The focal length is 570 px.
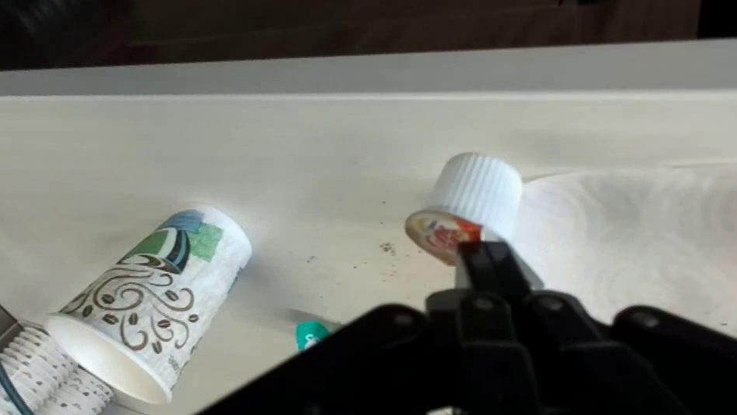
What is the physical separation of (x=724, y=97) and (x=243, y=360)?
48.4 centimetres

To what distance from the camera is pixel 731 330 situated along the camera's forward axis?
26.7 cm

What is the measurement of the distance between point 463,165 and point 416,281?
17.2 cm

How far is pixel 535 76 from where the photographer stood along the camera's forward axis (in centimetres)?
23.6

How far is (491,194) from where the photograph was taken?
0.585ft

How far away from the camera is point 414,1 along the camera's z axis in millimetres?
352

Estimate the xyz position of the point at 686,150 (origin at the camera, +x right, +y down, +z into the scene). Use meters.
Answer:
(0.121, -0.022, 0.217)

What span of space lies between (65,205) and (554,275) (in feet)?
1.32

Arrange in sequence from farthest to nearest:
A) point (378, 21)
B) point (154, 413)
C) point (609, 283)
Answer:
1. point (154, 413)
2. point (378, 21)
3. point (609, 283)

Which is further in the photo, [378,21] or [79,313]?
[378,21]

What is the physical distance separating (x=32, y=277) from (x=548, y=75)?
64.1 centimetres

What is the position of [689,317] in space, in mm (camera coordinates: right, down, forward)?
(156, 53, 273)

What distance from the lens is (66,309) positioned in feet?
1.06

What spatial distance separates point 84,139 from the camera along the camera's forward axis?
397 mm

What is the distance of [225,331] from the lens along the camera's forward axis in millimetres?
534

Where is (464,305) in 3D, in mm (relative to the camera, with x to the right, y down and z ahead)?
(21, 22, 126)

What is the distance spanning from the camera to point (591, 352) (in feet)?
0.33

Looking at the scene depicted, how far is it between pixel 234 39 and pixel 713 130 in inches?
11.79

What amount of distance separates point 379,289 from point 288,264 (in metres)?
0.07

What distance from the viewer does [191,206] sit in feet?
1.31

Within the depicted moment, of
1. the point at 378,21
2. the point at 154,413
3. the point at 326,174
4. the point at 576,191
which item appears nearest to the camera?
the point at 576,191

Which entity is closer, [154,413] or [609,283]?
[609,283]
